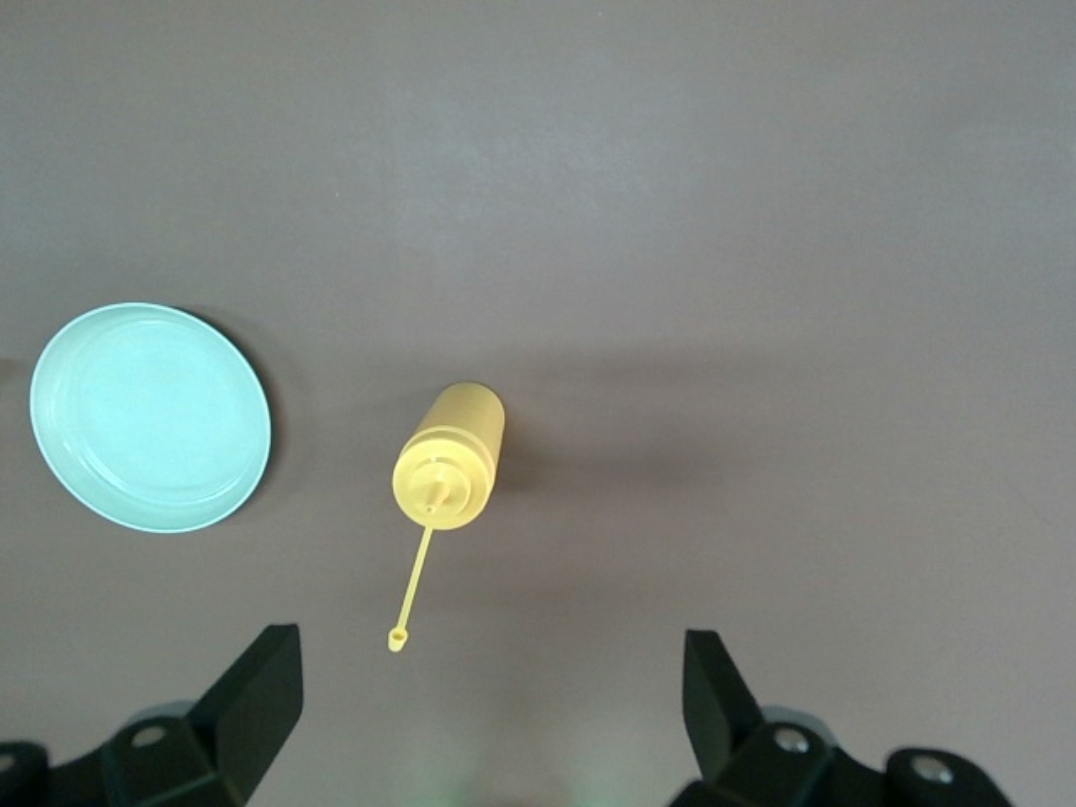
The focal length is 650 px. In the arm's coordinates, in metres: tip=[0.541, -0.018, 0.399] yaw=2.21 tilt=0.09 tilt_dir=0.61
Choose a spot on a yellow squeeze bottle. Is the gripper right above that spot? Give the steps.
Yellow squeeze bottle: pixel (446, 466)
Where the gripper would land: (525, 379)
Gap right in the picture: about -0.046 m
Gap up in the picture: about -0.025 m
Picture right, in the arm's axes = (cos(yaw), sin(yaw)) = (cos(2.21), sin(2.21)) = (-0.597, 0.803)
Picture up, in the arm's axes = (-sin(yaw), cos(yaw)) = (-0.803, -0.597)
Move = gap right * picture right + gap up * picture up = -0.046 * (-0.597, 0.803) + (-0.025) * (-0.803, -0.597) = (0.048, -0.022) m
Goal = tip + move = (0.541, -0.018) + (0.048, -0.022) = (0.589, -0.040) m
Distance to move = sqrt(0.048^2 + (-0.022)^2) = 0.053 m
Lined up (within 0.02 m)? 0.053 >= 0.02, so no
